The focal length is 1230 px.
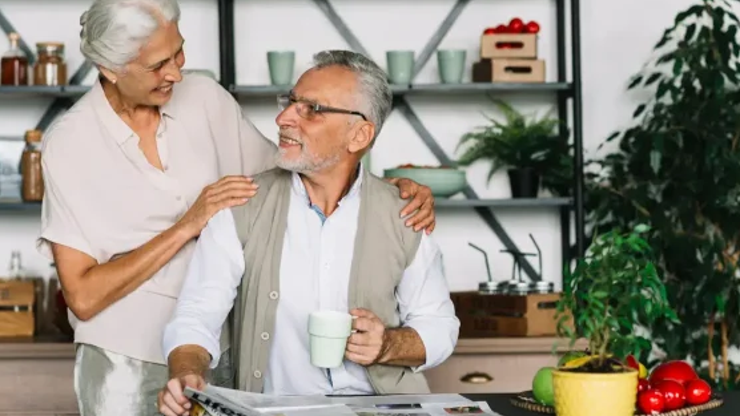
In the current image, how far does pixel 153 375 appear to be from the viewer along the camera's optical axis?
2.74 metres

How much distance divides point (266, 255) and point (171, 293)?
276mm

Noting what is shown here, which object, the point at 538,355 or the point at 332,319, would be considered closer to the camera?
the point at 332,319

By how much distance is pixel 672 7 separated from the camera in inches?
182

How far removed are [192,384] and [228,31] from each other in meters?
2.32

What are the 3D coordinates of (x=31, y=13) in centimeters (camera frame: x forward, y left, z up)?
(449, 124, 71)

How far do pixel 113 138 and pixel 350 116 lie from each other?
0.53m

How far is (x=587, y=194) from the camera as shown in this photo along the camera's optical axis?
437 cm

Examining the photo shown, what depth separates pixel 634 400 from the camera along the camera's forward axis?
1.98 metres

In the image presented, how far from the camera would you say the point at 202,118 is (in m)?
2.84

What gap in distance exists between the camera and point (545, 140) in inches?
170

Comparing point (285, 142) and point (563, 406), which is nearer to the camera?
point (563, 406)

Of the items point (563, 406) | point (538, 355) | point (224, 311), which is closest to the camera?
point (563, 406)

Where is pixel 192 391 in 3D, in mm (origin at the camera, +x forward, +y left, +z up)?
(2052, 297, -307)

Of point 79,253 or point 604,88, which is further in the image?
point 604,88

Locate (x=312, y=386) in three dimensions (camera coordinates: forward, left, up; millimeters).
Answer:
(2593, 122, -377)

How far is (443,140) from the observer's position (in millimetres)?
4559

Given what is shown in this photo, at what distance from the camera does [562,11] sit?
453 cm

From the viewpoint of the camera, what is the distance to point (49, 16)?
4493 millimetres

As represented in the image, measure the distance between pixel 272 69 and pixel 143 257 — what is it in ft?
5.50

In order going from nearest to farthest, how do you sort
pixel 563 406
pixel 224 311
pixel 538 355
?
pixel 563 406 → pixel 224 311 → pixel 538 355

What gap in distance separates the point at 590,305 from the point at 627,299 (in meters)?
0.07

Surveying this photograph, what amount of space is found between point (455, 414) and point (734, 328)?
243 cm
